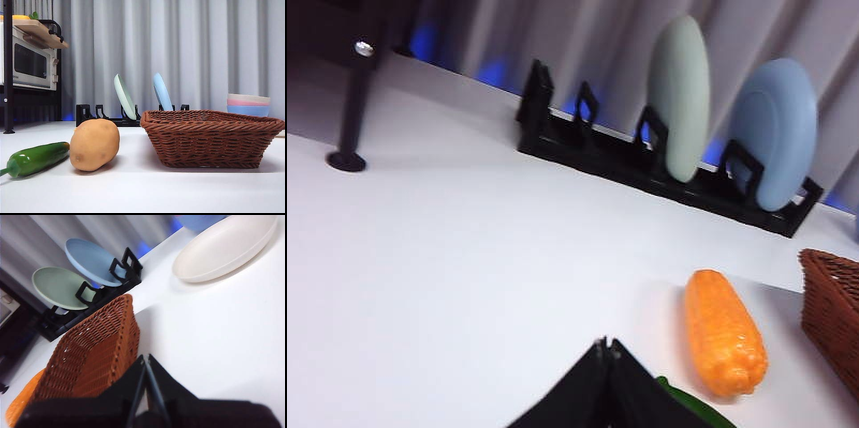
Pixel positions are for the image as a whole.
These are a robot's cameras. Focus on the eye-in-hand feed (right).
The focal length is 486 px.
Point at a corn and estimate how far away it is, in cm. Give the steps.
Pixel: (724, 334)
Endpoints: (687, 342), (754, 323)
Size in pixels = sqrt((754 - 687)^2 + (342 - 323)^2) = 70 px
Actual size: about 4.8 cm
Distance from the camera = focal length * actual size / size in pixels = 486 * 4.8 / 70 = 33.3 cm
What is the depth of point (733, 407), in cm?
33.3
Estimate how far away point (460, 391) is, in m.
0.254
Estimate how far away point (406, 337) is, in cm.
26.8
